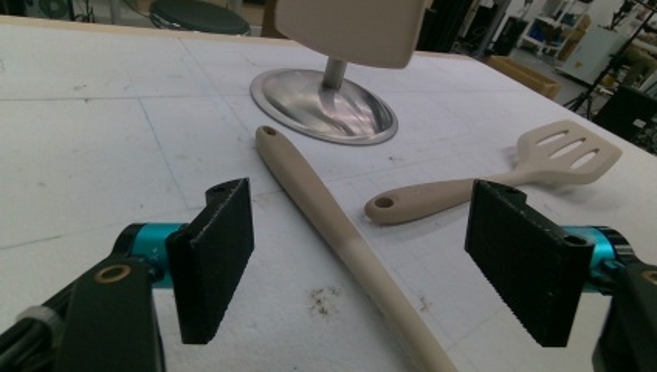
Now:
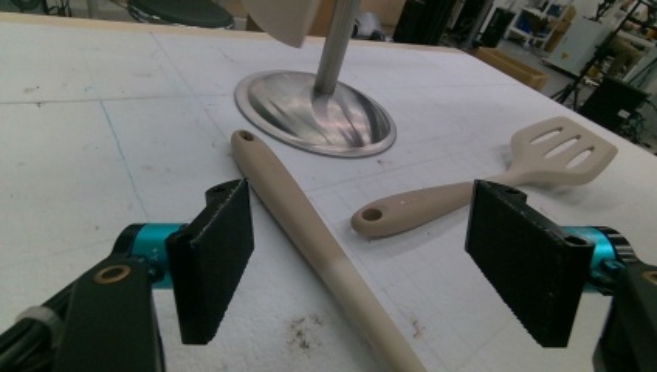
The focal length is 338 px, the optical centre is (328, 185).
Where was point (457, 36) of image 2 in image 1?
[469, 44]
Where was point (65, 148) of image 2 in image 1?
[111, 138]
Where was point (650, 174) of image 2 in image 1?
out of view
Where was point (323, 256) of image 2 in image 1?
[340, 236]
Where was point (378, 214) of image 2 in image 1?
[390, 202]
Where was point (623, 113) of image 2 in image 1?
[639, 123]
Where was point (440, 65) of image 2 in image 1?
[451, 71]
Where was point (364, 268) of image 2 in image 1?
[377, 251]
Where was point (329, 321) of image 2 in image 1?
[345, 293]
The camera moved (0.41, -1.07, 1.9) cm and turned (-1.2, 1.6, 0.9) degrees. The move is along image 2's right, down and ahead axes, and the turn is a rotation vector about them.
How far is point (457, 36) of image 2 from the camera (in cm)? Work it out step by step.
Match in image 1: (469, 44)
Lens distortion: small
Corrected for the turn = (469, 44) rotated by (1.2, -1.6, -0.9) degrees = (457, 35)
Shift in y = 35 − 36 = -1 px, too small to triangulate
Estimated depth ≈ 347.4 cm
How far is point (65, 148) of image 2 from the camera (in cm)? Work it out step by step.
Match in image 1: (111, 138)
Lens distortion: small
Corrected for the turn = (111, 138) rotated by (1.2, -1.6, -0.9) degrees = (96, 133)
Shift in x = 96 − 65 = 31 px
Pixels from centre = 96 − 328 = -232 px
Depth = (focal length × move right − pixels from centre × move ahead) / shift = (338 × 0.41 − (-232) × 1.9) / 31 = (138.58 − (-440.8)) / 31 = 579.38 / 31 = 18.7 cm
